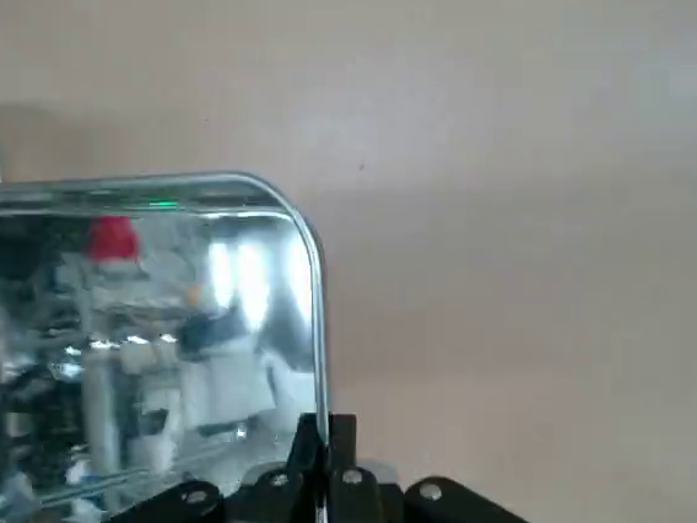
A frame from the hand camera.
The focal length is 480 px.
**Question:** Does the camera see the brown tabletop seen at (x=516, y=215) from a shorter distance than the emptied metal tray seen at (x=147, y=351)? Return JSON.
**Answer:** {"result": false}

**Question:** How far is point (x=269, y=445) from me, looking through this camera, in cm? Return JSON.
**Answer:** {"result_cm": 18.5}

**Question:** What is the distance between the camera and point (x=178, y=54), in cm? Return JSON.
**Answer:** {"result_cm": 49.3}

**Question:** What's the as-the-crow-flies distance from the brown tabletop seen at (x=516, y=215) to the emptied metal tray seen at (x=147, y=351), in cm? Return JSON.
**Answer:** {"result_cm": 50.6}

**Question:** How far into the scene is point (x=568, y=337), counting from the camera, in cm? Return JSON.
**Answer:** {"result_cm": 62.9}

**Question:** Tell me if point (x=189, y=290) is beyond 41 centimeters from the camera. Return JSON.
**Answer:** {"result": false}

